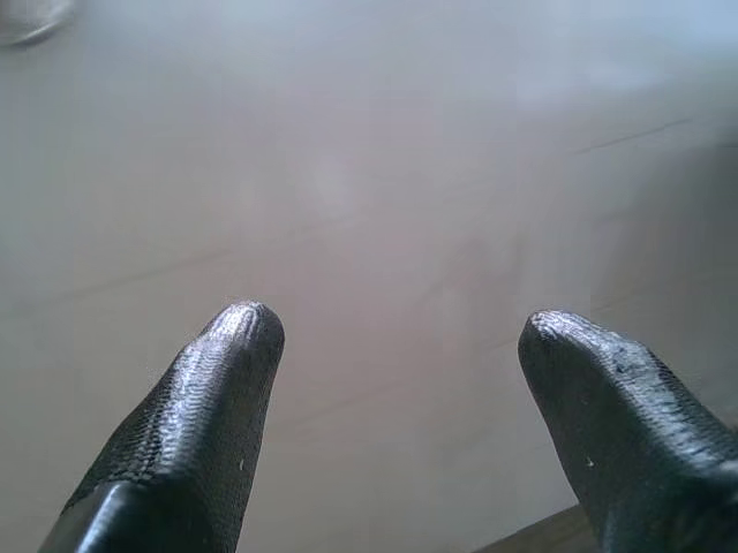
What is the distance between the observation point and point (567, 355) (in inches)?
3.32

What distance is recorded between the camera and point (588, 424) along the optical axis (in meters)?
0.076

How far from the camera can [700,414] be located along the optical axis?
0.063 meters

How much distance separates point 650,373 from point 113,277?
1.536ft

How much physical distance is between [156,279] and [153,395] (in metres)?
0.426

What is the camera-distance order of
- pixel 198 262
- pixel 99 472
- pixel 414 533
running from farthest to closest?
pixel 414 533
pixel 198 262
pixel 99 472

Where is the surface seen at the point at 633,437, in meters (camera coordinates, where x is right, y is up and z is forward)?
(0.036, -0.022, 0.064)

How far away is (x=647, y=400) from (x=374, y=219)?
0.448 m

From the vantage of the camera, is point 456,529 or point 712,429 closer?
point 712,429

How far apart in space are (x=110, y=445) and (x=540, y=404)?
7.7 centimetres

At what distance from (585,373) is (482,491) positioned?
2.753 feet

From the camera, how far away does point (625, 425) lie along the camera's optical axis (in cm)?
6.6

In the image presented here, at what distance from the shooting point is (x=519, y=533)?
871mm

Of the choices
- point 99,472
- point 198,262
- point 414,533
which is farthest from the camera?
point 414,533

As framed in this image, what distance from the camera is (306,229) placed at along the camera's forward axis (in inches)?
19.06

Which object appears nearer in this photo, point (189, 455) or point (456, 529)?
point (189, 455)

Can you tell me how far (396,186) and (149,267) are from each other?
25.8cm

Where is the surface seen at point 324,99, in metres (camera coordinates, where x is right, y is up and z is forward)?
(-0.045, 0.164, 0.438)

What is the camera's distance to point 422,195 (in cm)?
51.1

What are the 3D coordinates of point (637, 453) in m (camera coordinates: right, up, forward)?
(0.036, -0.024, 0.064)

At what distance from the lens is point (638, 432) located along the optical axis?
63 millimetres

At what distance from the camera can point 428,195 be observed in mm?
513
